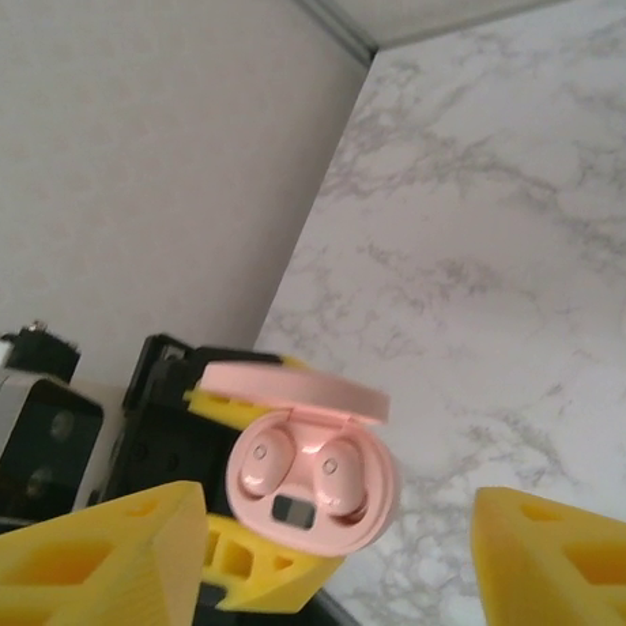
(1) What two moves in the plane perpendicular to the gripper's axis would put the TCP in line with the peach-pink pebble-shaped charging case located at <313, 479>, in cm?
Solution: You'd move 0.8cm left and 4.7cm down.
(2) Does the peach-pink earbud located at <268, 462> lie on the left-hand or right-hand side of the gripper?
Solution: The answer is left.
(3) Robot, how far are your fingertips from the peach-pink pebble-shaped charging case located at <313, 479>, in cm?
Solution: I estimate 7.3cm.
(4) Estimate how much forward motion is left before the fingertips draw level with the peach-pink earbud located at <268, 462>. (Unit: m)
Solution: 0.061m along the approach axis.
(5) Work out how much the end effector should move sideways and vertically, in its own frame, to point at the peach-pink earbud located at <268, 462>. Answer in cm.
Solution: You'd move 2.2cm left and 4.5cm down.
